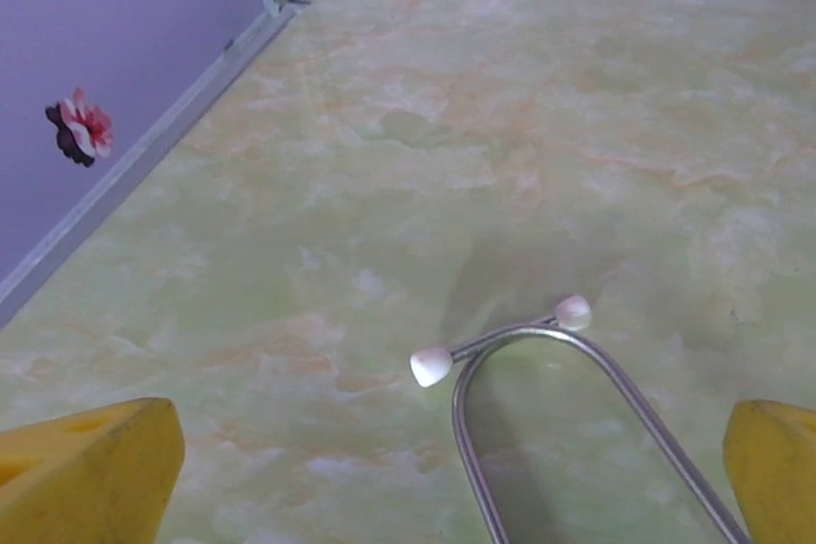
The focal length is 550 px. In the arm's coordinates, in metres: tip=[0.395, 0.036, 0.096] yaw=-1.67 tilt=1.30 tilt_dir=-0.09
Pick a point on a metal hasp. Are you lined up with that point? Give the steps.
Metal hasp: at (477, 351)
Going straight down, the gripper lands at: (461, 533)
Error right in the picture ≈ 0.006 m
Error up in the picture ≈ 0.057 m
Picture right, in the arm's axes = (cos(yaw), sin(yaw)) = (cos(-1.67), sin(-1.67)) = (-0.099, -0.995)
Picture up, in the arm's axes = (-sin(yaw), cos(yaw)) = (0.995, -0.099)
Move = error right · picture right + error up · picture up = 0.006 · (-0.099, -0.995) + 0.057 · (0.995, -0.099) = (0.056, -0.012) m
Target = tip + move = (0.395, 0.036) + (0.056, -0.012) = (0.451, 0.024) m
Length of the move = √(0.056² + (-0.012)²) = 0.057 m
Lined up (within 0.02 m)? 0.057 ≥ 0.02, so no
